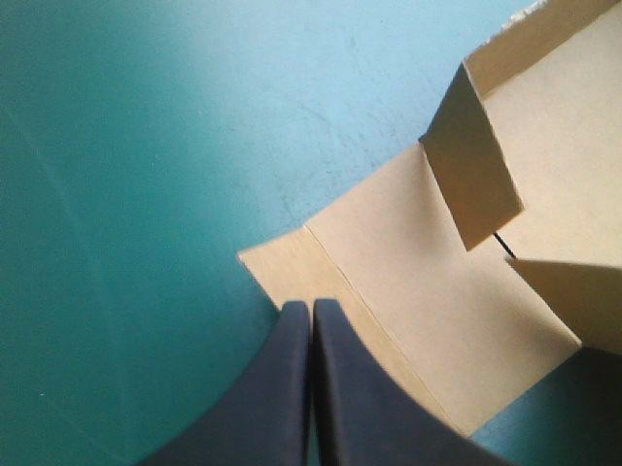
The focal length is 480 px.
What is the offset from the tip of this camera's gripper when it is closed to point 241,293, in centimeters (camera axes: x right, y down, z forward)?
(-5.0, 3.0, 23.0)

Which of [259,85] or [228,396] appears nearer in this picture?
[228,396]

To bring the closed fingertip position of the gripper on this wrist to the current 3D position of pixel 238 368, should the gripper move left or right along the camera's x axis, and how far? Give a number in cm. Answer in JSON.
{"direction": "left", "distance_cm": 4.9}

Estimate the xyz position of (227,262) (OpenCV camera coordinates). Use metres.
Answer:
(-0.059, 0.040, 0.356)

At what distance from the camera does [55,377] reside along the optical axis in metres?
0.33

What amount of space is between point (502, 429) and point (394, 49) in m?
0.30

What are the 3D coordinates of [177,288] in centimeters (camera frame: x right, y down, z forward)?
(-9.5, 5.8, 35.0)

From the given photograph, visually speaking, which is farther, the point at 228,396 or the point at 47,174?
the point at 47,174

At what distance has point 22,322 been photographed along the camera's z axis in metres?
0.34

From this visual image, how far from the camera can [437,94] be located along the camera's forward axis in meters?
0.39

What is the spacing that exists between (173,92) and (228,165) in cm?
8.0

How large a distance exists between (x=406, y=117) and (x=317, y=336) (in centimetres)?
31.7

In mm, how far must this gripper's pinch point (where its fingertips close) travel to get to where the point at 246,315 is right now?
234

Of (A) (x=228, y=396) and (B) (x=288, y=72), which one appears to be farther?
(B) (x=288, y=72)

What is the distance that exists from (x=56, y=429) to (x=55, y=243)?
0.422 feet

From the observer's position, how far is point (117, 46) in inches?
16.01

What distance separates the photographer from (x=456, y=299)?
341 millimetres

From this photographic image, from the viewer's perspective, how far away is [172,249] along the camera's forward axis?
35.8 cm

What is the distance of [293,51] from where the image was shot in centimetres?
40.5

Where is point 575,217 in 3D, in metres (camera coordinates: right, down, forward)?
(0.194, 0.006, 0.352)

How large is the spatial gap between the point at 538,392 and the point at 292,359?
0.31 meters

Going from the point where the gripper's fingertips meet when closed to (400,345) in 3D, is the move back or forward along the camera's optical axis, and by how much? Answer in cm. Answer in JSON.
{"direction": "forward", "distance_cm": 21.2}

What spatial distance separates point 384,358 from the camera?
1.054 ft

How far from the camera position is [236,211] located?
0.37m

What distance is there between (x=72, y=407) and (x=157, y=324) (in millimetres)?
75
